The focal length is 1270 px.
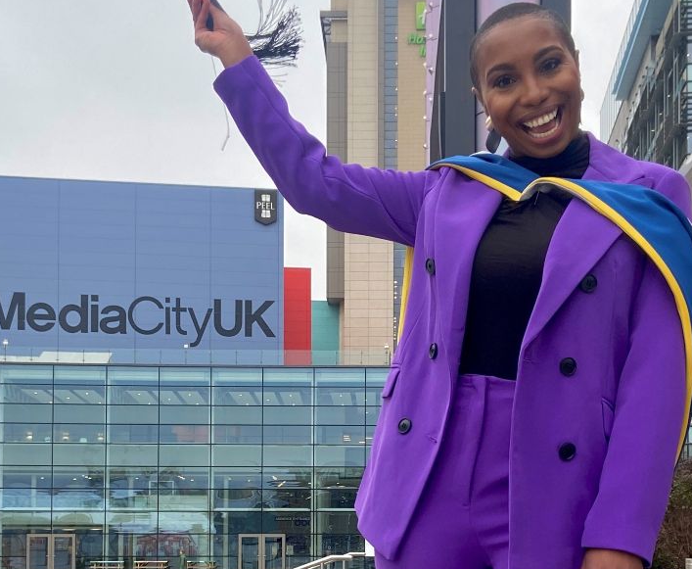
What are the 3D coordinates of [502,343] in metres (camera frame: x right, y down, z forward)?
(0.26, 0.10, 2.14)

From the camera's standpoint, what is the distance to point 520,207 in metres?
2.24

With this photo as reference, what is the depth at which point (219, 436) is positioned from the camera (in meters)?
47.4

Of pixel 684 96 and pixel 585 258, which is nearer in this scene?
pixel 585 258

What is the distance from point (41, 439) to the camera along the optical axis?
46.8 meters

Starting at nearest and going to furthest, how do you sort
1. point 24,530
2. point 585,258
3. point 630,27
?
point 585,258 < point 24,530 < point 630,27

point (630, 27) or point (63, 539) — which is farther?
point (630, 27)

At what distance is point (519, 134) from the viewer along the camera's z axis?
7.47 ft

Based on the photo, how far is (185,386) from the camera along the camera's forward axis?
4791 centimetres

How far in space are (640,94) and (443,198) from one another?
66902mm

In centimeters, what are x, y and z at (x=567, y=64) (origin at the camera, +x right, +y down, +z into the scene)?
(39, -39, 227)

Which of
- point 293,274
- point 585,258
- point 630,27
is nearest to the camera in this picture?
point 585,258

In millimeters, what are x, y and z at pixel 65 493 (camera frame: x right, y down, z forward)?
(-10313, 7656, 46543)

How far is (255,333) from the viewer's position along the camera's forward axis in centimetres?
6704

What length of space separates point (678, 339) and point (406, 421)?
1.53 ft

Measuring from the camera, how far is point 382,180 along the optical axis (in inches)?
93.1

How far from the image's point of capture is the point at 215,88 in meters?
2.39

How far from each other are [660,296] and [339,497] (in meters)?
45.6

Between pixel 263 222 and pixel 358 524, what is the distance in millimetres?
66450

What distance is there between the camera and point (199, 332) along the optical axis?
220 ft

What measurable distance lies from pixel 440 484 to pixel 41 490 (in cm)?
4632

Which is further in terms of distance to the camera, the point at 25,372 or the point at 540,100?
the point at 25,372

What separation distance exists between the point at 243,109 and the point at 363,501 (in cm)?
75
